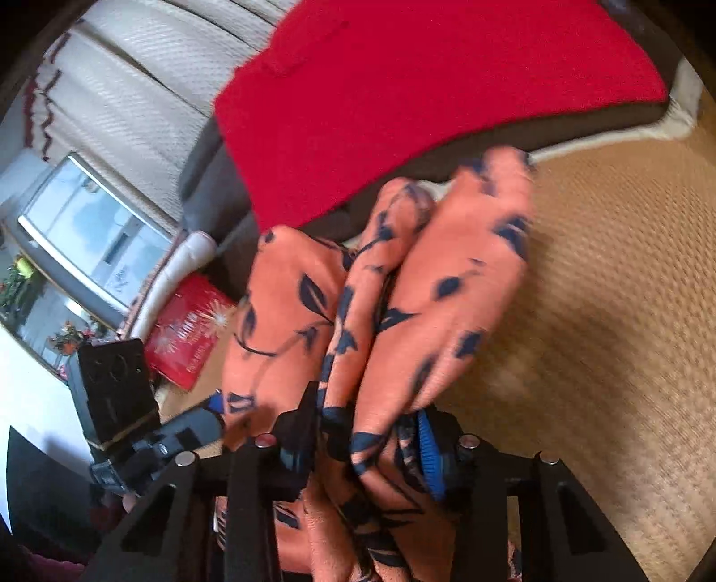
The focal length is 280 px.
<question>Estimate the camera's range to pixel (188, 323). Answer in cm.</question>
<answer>around 62.2 centimetres</answer>
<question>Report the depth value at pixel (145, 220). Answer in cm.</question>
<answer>around 99.1 centimetres</answer>
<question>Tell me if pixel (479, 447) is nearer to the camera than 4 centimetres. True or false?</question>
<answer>false</answer>
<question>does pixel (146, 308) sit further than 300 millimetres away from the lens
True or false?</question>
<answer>true</answer>
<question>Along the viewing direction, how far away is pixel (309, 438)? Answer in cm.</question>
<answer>around 8.1 centimetres</answer>
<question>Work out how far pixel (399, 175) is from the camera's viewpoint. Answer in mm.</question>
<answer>around 403 millimetres</answer>
